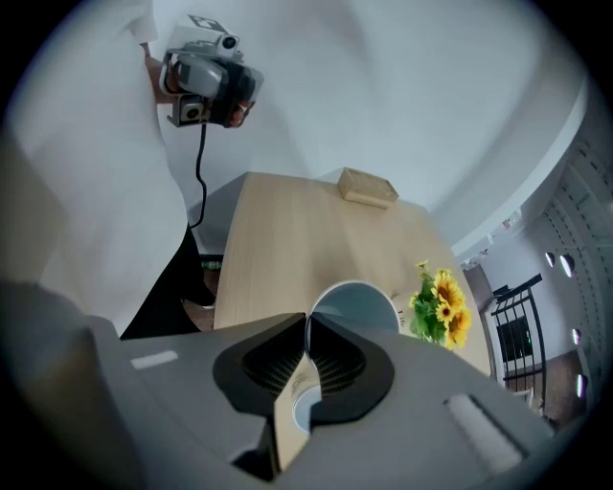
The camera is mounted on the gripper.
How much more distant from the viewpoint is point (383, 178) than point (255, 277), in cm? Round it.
28 centimetres.
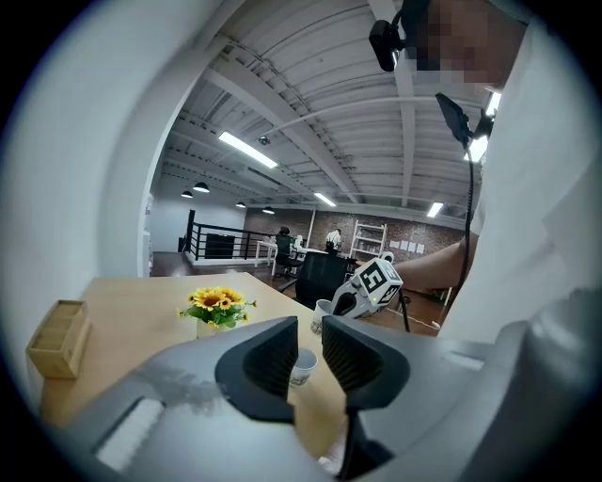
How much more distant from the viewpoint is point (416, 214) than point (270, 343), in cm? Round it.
384 centimetres.
